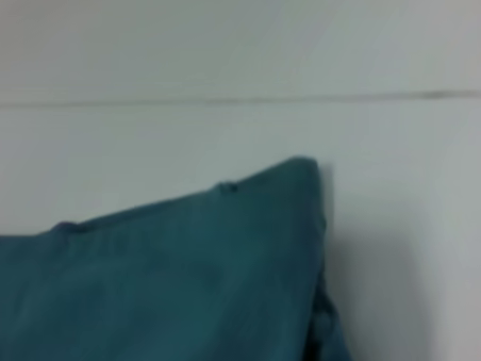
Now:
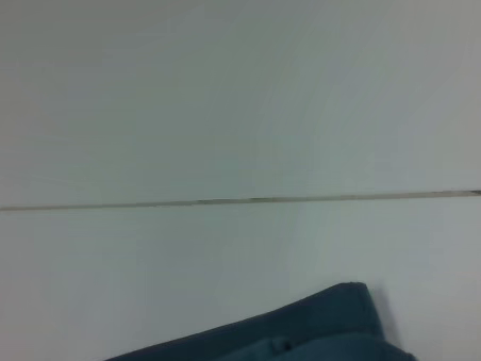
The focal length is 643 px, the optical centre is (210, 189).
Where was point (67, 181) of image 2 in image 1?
[116, 84]
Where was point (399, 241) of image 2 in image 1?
[354, 132]
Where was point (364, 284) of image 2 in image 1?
[315, 160]
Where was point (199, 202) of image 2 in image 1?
[211, 102]
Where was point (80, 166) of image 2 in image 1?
[127, 73]
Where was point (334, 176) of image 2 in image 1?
[319, 83]
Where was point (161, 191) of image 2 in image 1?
[184, 93]
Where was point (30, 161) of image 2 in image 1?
[91, 68]
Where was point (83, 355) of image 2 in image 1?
[106, 207]
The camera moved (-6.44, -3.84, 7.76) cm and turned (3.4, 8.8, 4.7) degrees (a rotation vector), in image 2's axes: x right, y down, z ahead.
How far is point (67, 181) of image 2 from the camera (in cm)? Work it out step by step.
In image 1: (116, 84)
Lens distortion: small
With the camera's turn undone = (116, 84) rotated by (-3.4, -8.8, -4.7) degrees = (6, 132)
Parallax in x = 6 - 67 = -61 px
Pixels from centre = 6 - 210 = -204 px
Depth = (focal length * move right - pixels from centre * move ahead) / parallax = (643 * (-6.44) - (-204) * 7.76) / (-61) = (-4140.92 - (-1583.04)) / (-61) = -2557.88 / (-61) = 41.9 cm
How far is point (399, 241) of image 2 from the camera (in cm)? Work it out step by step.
In image 1: (354, 132)
Lens distortion: small
With the camera's turn undone = (354, 132) rotated by (-3.4, -8.8, -4.7) degrees = (249, 164)
Parallax in x = 249 - 399 = -150 px
Pixels from centre = 249 - 210 = 39 px
Depth = (focal length * move right - pixels from centre * move ahead) / parallax = (643 * (-6.44) - 39 * 7.76) / (-150) = (-4140.92 - 302.64) / (-150) = -4443.56 / (-150) = 29.6 cm
